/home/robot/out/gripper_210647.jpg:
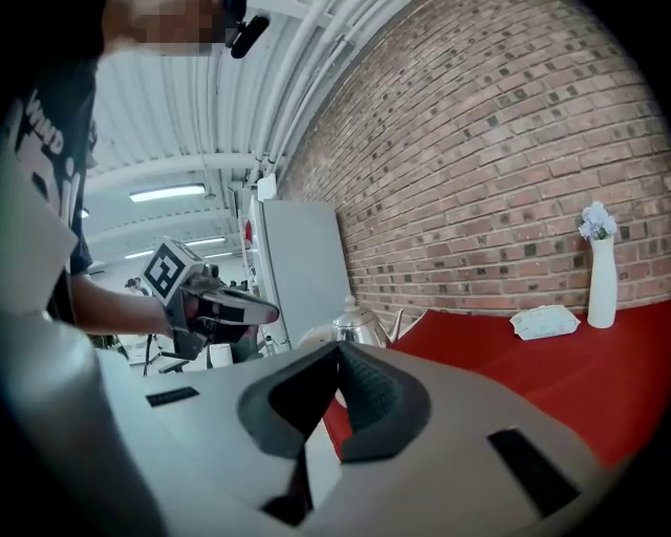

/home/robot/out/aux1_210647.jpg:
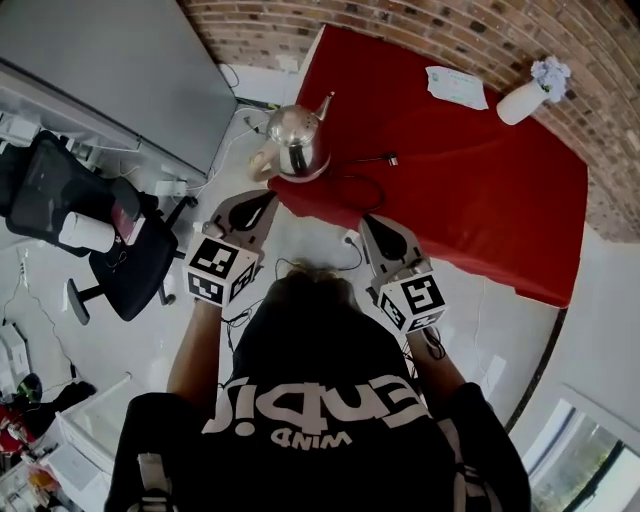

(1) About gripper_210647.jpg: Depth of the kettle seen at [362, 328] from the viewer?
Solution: 30.5 cm.
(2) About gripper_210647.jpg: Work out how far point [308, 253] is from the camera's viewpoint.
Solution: 96.7 cm.
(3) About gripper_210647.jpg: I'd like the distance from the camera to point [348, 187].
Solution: 103.9 cm.
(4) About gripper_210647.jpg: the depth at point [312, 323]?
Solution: 93.1 cm.
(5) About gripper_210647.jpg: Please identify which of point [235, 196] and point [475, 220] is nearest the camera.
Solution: Point [475, 220].
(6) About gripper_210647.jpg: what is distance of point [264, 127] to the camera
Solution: 121.9 cm.
